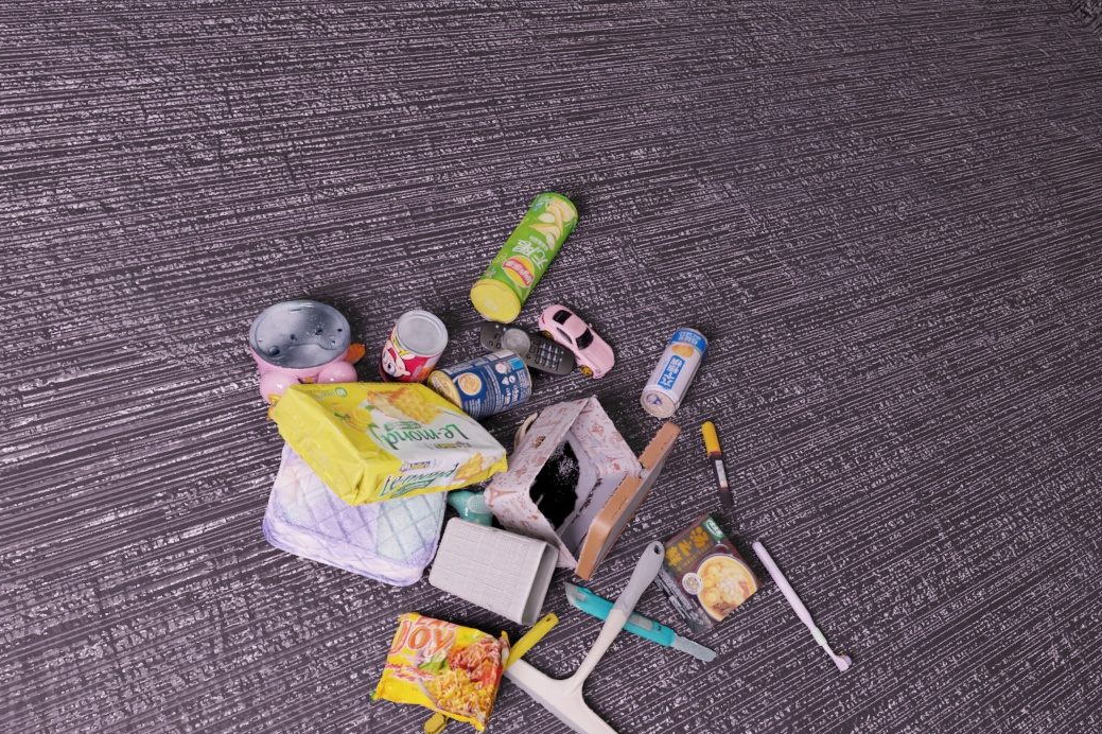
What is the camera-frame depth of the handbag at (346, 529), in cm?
108.3
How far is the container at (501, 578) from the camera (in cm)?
107.1
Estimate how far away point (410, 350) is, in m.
1.163
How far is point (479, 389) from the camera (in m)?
1.178
